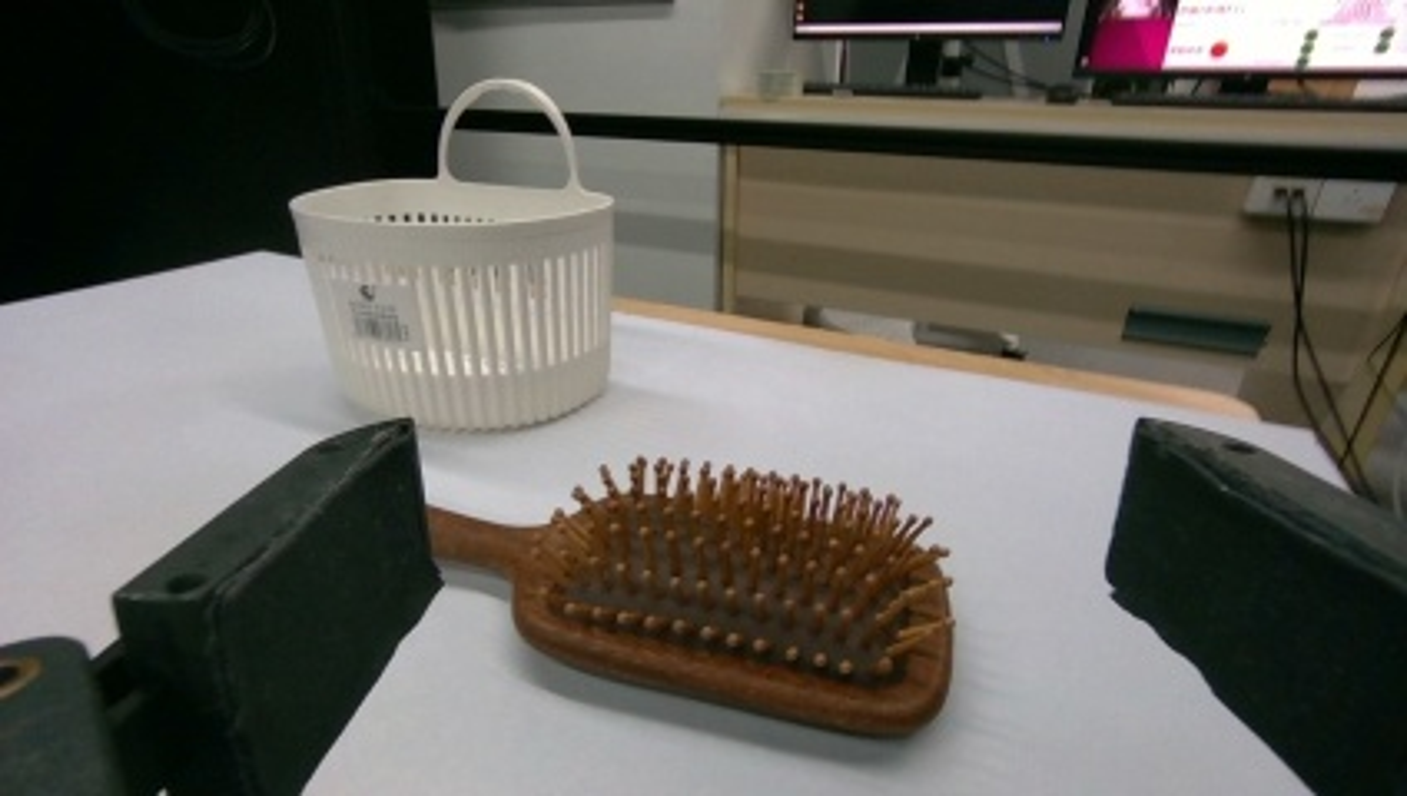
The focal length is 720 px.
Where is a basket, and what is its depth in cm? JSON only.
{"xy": [456, 266], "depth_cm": 30.8}
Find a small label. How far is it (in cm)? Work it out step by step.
Pixel: (383, 313)
Edges: (379, 286), (379, 339)
Span in the image = 339 − 286 = 53 px
Actual span ≈ 2.5 cm
Depth = focal length × actual span ÷ span in the image = 720 × 2.5 ÷ 53 = 34.0 cm
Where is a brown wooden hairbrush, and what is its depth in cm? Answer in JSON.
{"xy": [741, 588], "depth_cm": 20.1}
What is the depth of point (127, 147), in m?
1.281
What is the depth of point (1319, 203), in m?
1.089
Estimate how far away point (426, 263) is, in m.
0.306
